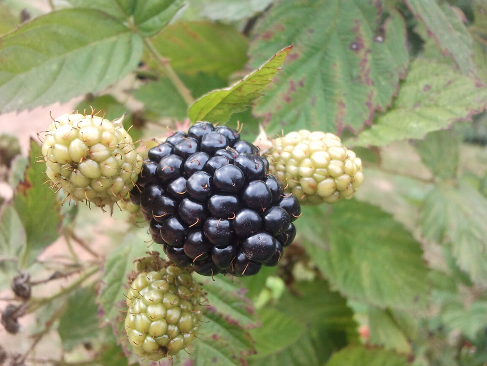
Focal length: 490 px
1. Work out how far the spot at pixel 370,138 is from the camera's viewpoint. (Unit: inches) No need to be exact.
4 in.
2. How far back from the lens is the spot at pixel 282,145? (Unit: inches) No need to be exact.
It's roughly 3 in from the lens.
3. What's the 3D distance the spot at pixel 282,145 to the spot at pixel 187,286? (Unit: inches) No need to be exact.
approx 1 in
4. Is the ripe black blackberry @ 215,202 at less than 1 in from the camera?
no
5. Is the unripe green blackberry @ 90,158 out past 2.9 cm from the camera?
yes
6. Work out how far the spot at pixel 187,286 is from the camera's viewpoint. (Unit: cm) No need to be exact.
Depth: 7 cm.
